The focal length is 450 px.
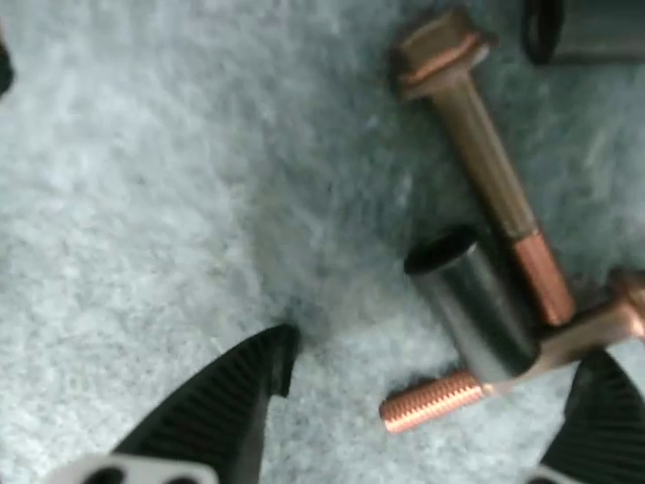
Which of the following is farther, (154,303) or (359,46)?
(154,303)

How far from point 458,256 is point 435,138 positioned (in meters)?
0.027

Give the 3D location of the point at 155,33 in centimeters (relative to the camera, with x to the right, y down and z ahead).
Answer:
(-3.6, -4.2, 9.3)

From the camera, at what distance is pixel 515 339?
10.8cm

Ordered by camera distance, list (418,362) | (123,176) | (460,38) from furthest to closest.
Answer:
(418,362)
(123,176)
(460,38)

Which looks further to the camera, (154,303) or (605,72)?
(154,303)

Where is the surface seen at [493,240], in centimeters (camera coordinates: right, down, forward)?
(3.8, 0.0, 11.0)

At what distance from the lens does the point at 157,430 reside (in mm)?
82

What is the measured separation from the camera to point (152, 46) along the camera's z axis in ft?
0.308

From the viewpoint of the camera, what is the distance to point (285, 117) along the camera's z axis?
100 mm

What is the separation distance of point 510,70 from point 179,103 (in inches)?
2.76

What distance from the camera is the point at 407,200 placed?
10.7 centimetres

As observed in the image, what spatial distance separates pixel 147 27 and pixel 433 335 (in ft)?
0.324

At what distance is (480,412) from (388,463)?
0.033 metres

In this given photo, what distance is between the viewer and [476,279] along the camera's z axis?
10.1 centimetres

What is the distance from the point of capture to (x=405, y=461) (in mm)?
141

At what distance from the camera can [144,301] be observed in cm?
11.8
